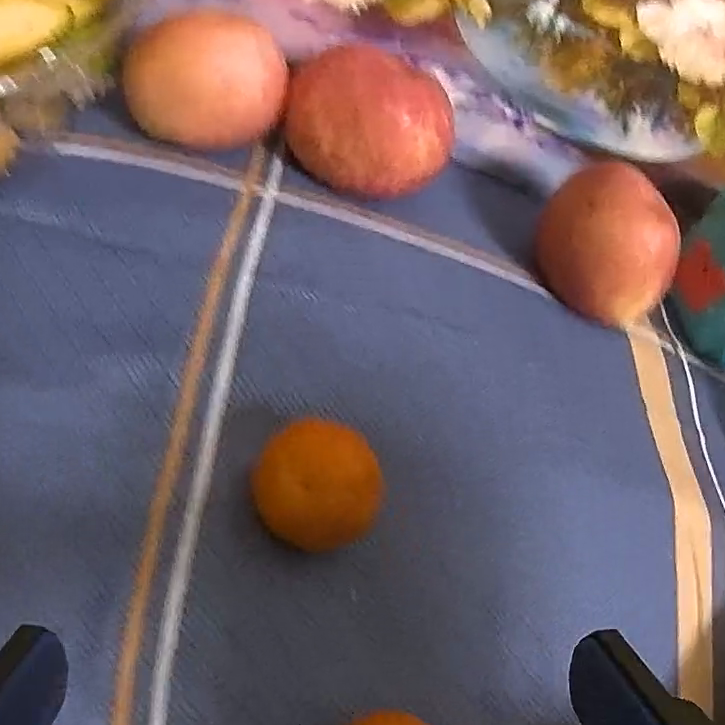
### Please tell me the depth of the orange @ (x=317, y=475) as seen from the camera.
16.3 cm

### Set the gripper width for the orange @ (x=317, y=475): how wide is it?
3.6 cm

